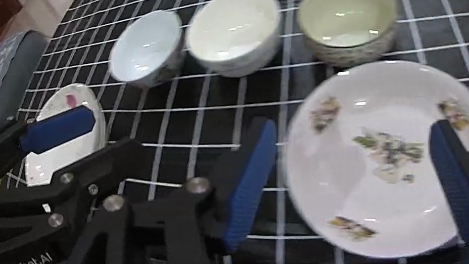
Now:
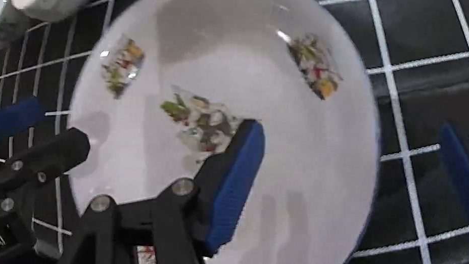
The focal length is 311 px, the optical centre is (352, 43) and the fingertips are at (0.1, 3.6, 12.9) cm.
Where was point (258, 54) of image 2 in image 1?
[415, 108]
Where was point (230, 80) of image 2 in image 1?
[399, 123]
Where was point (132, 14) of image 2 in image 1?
[333, 81]
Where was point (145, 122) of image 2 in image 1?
[341, 149]
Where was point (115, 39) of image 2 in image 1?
[320, 96]
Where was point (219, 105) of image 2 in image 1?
[397, 137]
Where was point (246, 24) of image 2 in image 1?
[409, 91]
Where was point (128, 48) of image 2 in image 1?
[329, 102]
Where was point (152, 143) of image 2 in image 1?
[348, 162]
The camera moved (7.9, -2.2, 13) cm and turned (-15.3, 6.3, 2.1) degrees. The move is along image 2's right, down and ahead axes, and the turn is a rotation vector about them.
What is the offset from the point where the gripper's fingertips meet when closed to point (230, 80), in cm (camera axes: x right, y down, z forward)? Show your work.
Match in image 1: (399, 123)
Lens distortion: too large to triangulate
Depth by eye: about 15.3 cm
Right of the camera: about -6.4 cm
Down from the camera: about 2.0 cm
From the fingertips = (right, down, depth) - fingertips = (-6.4, 2.0, 15.3) - (0.1, 3.6, 12.9) = (-6.5, -1.6, 2.4) cm
If I closed now, would that point be between the fingertips? no
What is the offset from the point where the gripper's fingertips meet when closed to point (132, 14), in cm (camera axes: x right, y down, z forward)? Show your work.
Match in image 1: (333, 81)
Lens distortion: too large to triangulate
Depth by eye: about 14.3 cm
Right of the camera: about -12.4 cm
Down from the camera: about -1.6 cm
From the fingertips = (right, down, depth) - fingertips = (-12.4, -1.6, 14.3) - (0.1, 3.6, 12.9) = (-12.5, -5.2, 1.4) cm
If I closed now, would that point be between the fingertips? no
